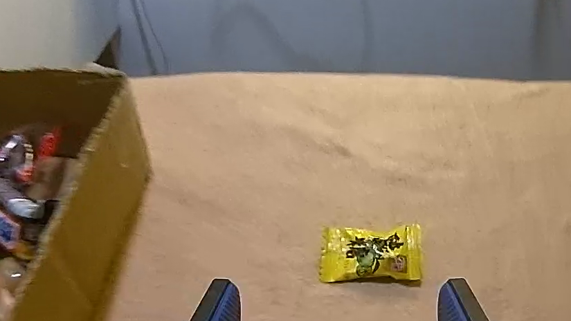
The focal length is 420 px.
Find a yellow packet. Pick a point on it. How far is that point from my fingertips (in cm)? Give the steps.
Where the fingertips would meet: at (339, 285), depth ≈ 13.1 cm
Yellow packet: at (353, 253), depth ≈ 19.5 cm
Forward = object depth - fingertip depth = 19.5 - 13.1 = 6.4 cm
Right of the fingertips ≈ 0.7 cm
Down from the fingertips ≈ 0.2 cm
Straight-line distance = √(forward² + right² + down²) = √(6.4² + 0.7² + 0.2²) = 6.4 cm
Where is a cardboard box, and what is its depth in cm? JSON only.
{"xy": [61, 299], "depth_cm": 13.2}
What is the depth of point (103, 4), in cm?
55.9
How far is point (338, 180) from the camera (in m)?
0.236
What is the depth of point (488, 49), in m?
0.753
